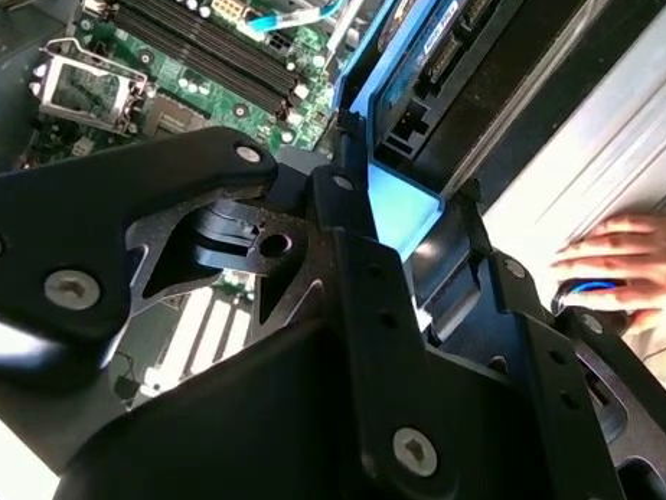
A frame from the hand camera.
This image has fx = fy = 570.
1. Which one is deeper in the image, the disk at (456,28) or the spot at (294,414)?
disk at (456,28)
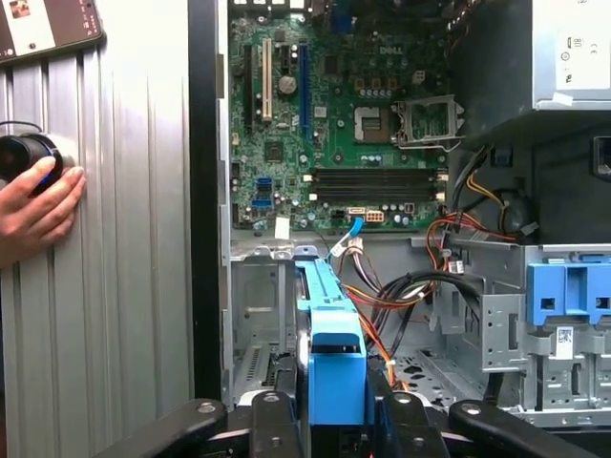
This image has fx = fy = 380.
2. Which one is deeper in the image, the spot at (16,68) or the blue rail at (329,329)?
spot at (16,68)
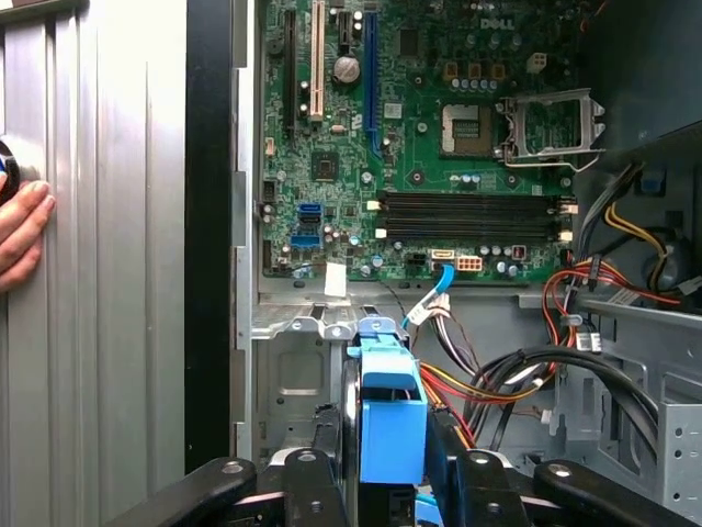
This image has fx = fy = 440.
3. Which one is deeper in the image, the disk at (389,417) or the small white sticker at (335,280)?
small white sticker
